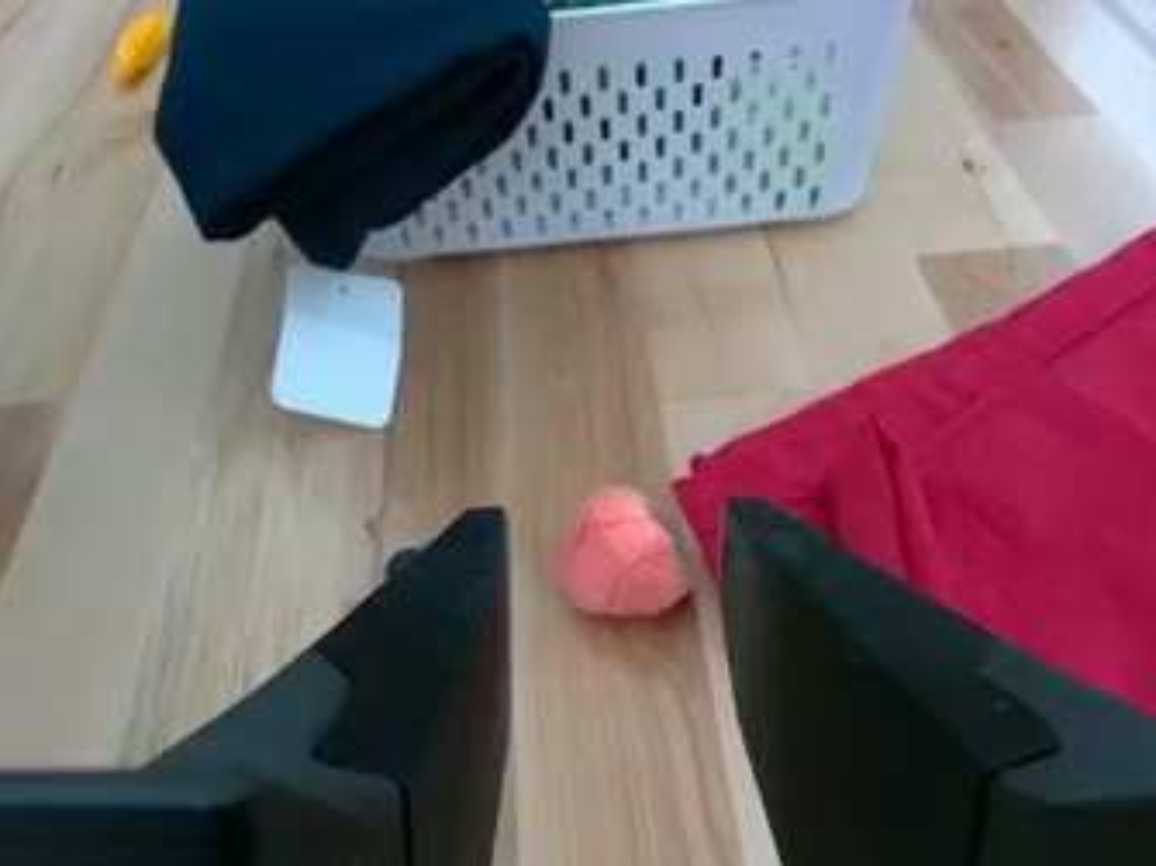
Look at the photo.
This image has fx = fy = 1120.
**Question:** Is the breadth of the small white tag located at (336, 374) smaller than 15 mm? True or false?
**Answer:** False

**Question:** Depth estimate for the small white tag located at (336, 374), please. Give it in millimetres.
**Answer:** 322 mm

